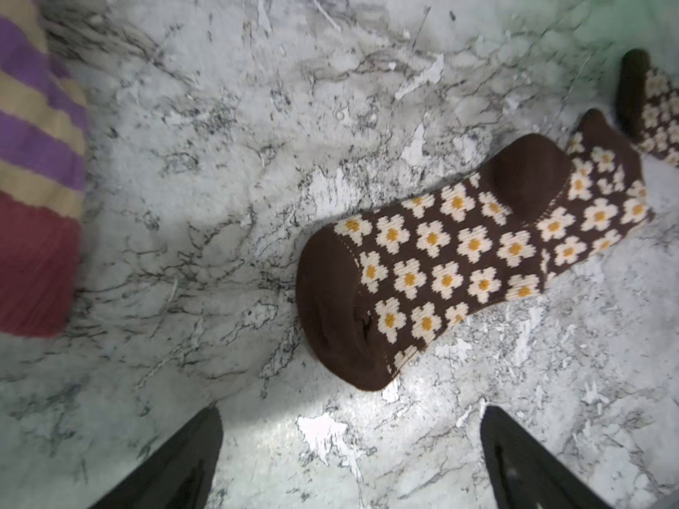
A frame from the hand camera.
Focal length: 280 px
Along the tool's pointing axis, how far past the tip is the sock at (403, 267)?
=> Still 77 millimetres.
wrist view, how much up or down to line the jaws with the sock at (403, 267)?
=> Should be 12 millimetres up.
What direction, left or right, puts the gripper in line with the sock at (403, 267)?
=> Pretty sure it's right.
